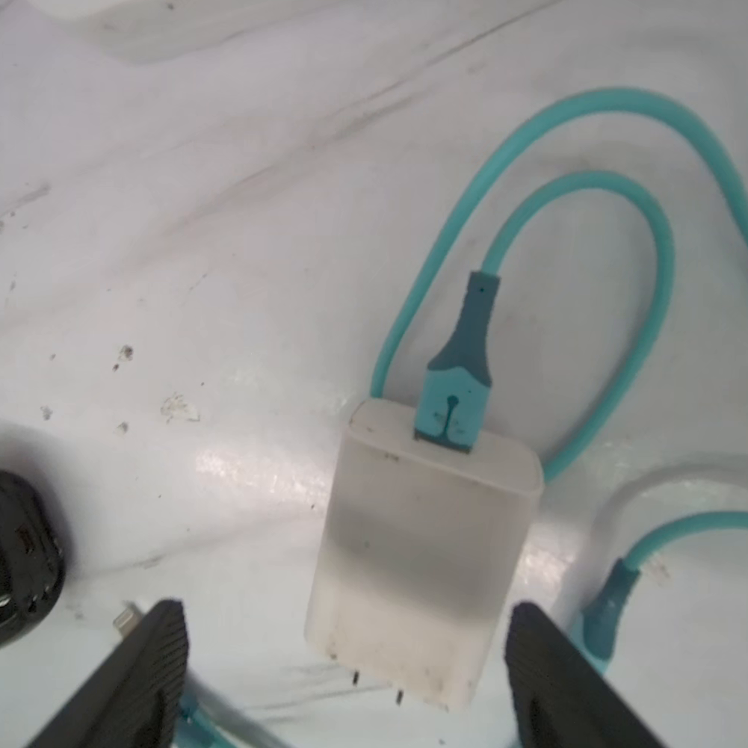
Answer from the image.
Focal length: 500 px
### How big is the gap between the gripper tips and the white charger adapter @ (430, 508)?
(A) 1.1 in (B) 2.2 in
A

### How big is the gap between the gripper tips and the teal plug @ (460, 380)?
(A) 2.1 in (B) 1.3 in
A

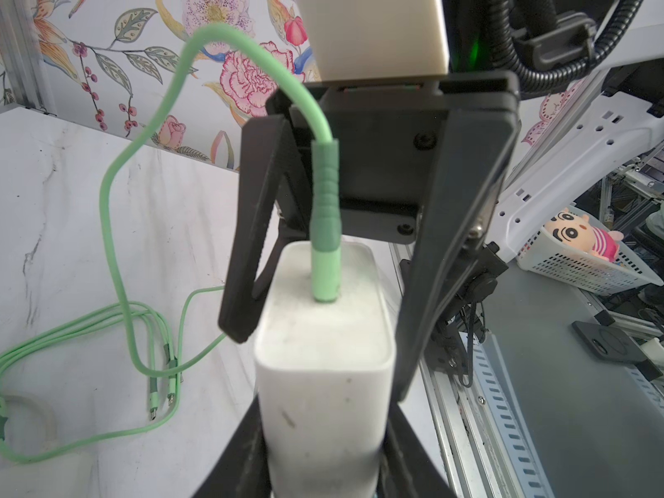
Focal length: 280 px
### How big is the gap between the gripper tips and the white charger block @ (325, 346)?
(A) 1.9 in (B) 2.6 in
A

